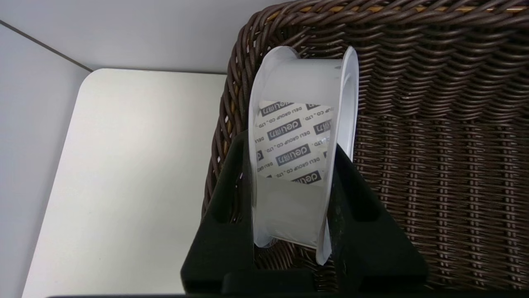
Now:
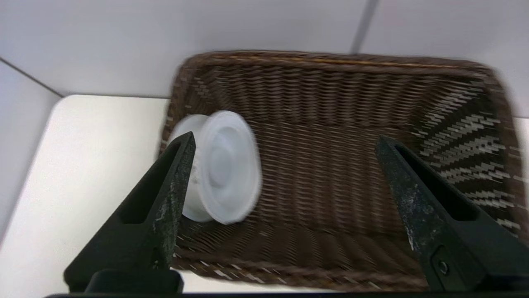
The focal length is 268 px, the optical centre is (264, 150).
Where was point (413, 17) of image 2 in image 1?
out of view
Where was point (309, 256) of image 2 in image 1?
out of view
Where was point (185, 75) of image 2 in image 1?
[250, 43]
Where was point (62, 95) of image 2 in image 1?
[90, 69]
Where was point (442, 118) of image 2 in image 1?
out of view
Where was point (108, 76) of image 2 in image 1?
[138, 45]
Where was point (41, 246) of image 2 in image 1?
[73, 257]
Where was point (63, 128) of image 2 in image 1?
[92, 112]
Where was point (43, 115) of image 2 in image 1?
[70, 95]
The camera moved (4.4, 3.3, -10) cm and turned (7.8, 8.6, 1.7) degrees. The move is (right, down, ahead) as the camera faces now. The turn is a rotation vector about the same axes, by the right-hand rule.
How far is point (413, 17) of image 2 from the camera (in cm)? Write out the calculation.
In image 1: out of view, so can't triangulate
Estimated depth ≈ 20.0 cm
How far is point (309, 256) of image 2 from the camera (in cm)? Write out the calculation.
In image 1: out of view, so can't triangulate
Estimated depth ≈ 22.0 cm
